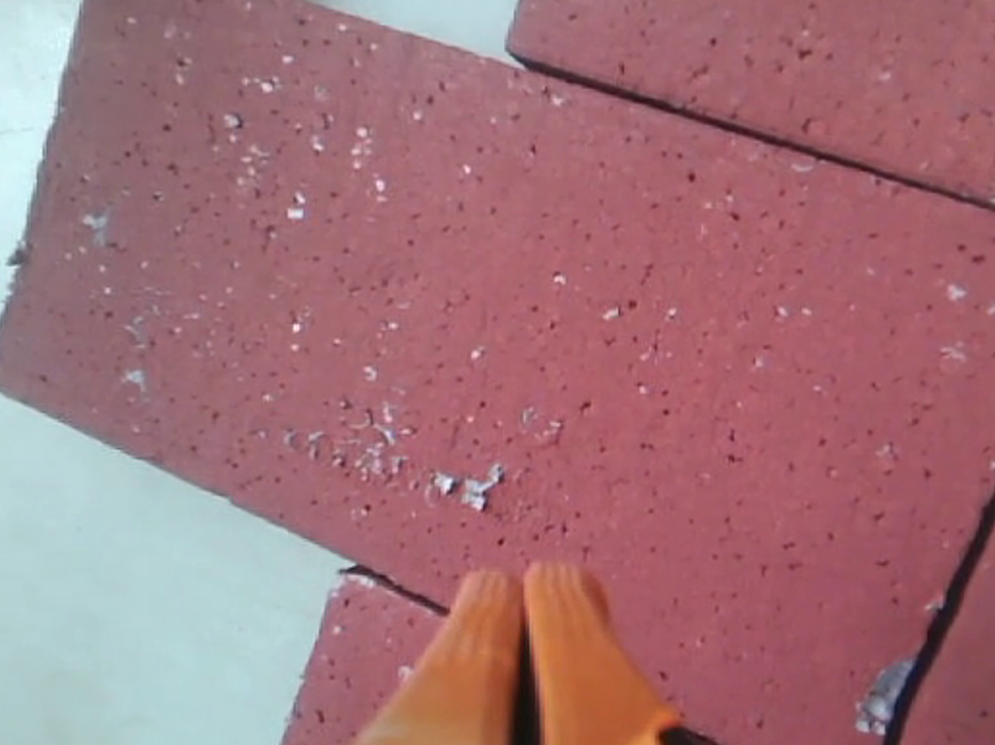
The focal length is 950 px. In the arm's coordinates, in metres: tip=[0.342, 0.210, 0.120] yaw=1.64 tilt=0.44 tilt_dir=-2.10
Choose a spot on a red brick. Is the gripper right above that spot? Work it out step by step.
Red brick: at (352, 261)
Going straight down, the gripper lands at: (672, 499)
Gap right in the image: about -0.077 m
Gap up in the image: about 0.047 m
Image right, in the arm's axes = (cos(yaw), sin(yaw)) = (cos(1.64), sin(1.64)) = (-0.069, 0.998)
Image up, in the arm's axes = (-sin(yaw), cos(yaw)) = (-0.998, -0.069)
Move = gap right * image right + gap up * image up = -0.077 * (-0.069, 0.998) + 0.047 * (-0.998, -0.069) = (-0.042, -0.080) m
New position = tip + move = (0.342, 0.210) + (-0.042, -0.080) = (0.300, 0.130) m
Length of the move = sqrt((-0.042)^2 + (-0.080)^2) = 0.090 m
Lined up (within 0.02 m)? 0.090 >= 0.02, so no
